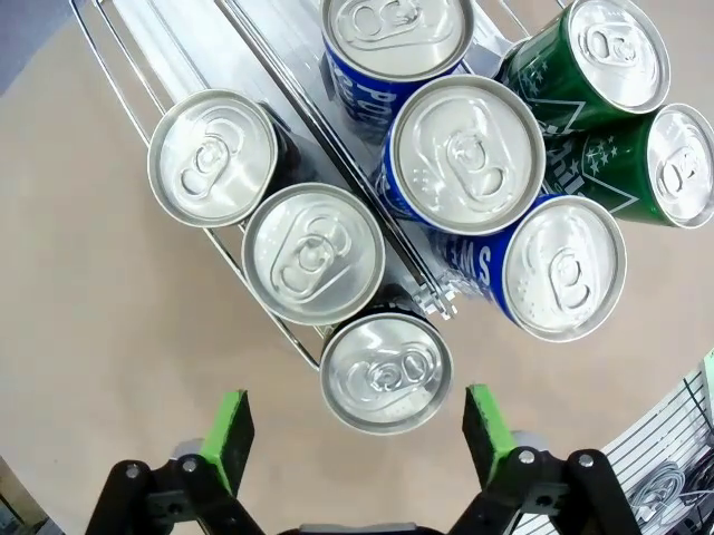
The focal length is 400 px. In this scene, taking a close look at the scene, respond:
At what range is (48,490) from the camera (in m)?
0.315

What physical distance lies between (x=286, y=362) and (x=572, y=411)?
9.50 inches

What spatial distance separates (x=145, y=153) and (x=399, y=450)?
30.0cm

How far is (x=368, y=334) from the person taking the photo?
0.148 m

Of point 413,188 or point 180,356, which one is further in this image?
point 180,356

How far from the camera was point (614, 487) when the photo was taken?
0.249ft

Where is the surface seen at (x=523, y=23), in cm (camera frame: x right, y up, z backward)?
(12.1, 18.2, -23.8)

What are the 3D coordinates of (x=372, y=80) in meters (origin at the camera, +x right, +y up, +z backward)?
(0.004, 0.062, -0.120)

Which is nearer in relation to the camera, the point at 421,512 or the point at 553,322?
the point at 553,322

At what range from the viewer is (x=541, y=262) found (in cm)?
12.5

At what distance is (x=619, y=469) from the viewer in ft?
1.518

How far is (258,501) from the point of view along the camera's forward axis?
0.308m

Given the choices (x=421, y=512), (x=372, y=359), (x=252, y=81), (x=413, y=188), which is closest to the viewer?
(x=413, y=188)

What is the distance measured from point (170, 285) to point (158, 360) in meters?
0.063

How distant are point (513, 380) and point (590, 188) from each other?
0.174 m

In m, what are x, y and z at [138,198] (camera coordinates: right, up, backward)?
(-0.162, 0.053, -0.263)

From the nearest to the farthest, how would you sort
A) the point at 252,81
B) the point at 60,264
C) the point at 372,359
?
the point at 372,359
the point at 252,81
the point at 60,264

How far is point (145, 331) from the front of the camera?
0.280 metres

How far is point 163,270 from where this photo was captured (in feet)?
0.892

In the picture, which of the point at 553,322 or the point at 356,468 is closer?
the point at 553,322

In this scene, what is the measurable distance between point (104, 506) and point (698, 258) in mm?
428

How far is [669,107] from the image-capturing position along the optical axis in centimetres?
11.5
